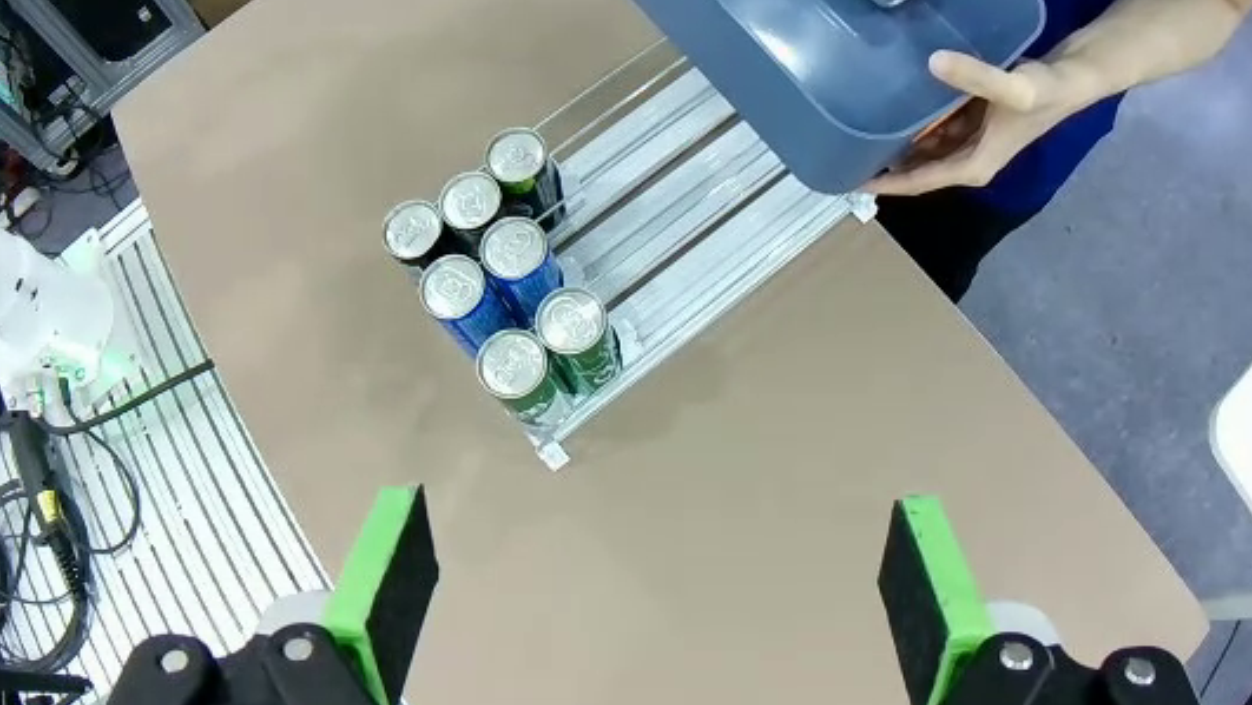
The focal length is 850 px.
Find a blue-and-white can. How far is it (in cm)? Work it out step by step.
Location: (522, 267)
Edge pixels: (495, 284), (549, 250)
Apparent size = sqrt((549 - 495)^2 + (284 - 250)^2) = 64 px
True size: about 4.8 cm
Distance from the camera = focal length * true size / apparent size = 850 * 4.8 / 64 = 63.8 cm
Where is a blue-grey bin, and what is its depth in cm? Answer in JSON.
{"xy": [812, 29], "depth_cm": 60.5}
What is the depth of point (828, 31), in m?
0.604
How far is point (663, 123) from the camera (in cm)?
82.5
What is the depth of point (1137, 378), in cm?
159.6
